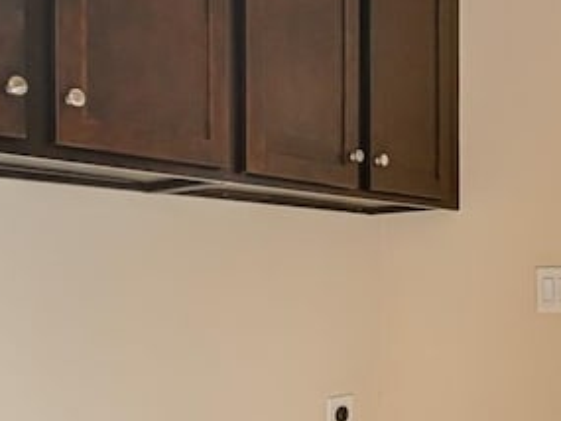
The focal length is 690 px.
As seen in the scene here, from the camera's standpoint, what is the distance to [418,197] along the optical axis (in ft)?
6.09

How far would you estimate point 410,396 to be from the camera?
82.6 inches

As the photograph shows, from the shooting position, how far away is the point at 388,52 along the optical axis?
1.80 metres

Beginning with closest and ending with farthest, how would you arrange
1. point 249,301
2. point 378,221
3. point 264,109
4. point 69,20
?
point 69,20 < point 264,109 < point 249,301 < point 378,221

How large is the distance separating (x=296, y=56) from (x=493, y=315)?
918 millimetres

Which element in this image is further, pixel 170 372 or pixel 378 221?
pixel 378 221

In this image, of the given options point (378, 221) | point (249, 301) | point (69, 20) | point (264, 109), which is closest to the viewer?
point (69, 20)

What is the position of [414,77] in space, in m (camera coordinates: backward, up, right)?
(-1.88, 0.36, 0.36)

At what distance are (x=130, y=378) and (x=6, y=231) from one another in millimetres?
412

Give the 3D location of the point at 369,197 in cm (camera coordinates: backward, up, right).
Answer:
(-174, 3, 23)

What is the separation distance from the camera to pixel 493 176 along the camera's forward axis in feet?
6.35

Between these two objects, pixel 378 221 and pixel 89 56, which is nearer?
pixel 89 56

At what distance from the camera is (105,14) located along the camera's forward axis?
1.25 meters

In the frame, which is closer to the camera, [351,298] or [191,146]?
[191,146]

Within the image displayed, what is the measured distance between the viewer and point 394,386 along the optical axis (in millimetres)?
2133

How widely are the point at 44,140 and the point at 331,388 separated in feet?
3.80

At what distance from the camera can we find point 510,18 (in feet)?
6.35

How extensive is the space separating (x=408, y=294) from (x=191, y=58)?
1.09m

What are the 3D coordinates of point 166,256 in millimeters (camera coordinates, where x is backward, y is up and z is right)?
(-1627, -110, -259)

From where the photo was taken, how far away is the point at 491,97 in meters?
1.96

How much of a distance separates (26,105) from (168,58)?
0.29m

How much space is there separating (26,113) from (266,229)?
2.66ft

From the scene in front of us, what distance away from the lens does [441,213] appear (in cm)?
205
